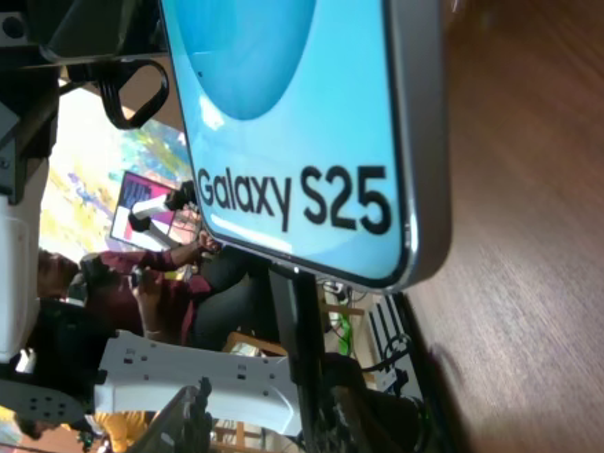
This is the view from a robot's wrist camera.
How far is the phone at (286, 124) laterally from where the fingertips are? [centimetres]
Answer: Right: 0.5 cm.
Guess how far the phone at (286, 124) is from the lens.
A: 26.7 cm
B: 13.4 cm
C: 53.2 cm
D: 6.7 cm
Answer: D
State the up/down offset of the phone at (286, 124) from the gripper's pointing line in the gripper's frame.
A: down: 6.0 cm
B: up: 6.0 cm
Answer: B
